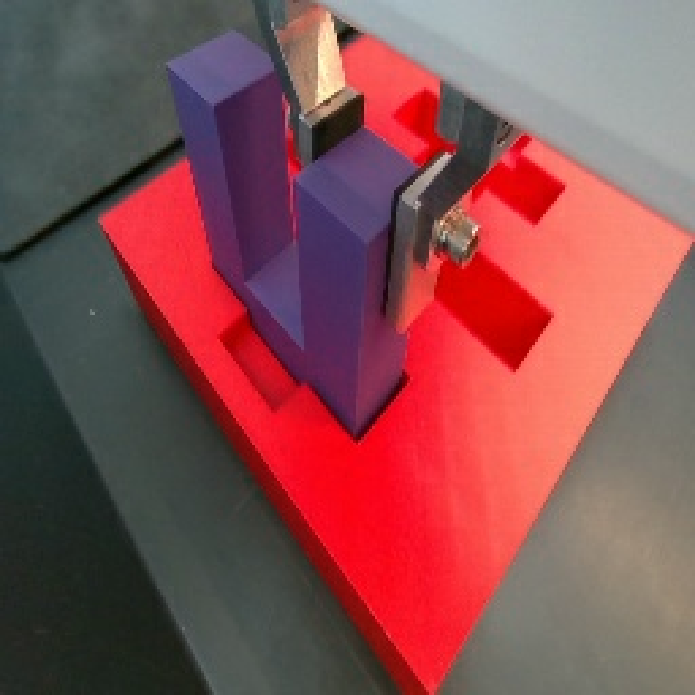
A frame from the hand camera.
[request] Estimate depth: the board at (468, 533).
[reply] 16 cm
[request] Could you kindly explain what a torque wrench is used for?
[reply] A torque wrench is used to tighten bolts or nuts to a specific torque.
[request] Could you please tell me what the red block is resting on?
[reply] The red block is resting on a dark grey flat surface.
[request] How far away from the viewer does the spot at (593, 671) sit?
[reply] 18 cm
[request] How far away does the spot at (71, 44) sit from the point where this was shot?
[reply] 29 cm
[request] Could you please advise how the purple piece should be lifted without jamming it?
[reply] Grip it firmly and lift it straight up without tilting it.
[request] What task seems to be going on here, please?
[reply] Inserting or removing a shaped piece
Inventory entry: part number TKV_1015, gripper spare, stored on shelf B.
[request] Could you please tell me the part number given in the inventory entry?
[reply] The part number is TKV_1015.
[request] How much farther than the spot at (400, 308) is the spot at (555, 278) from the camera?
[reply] 8 cm
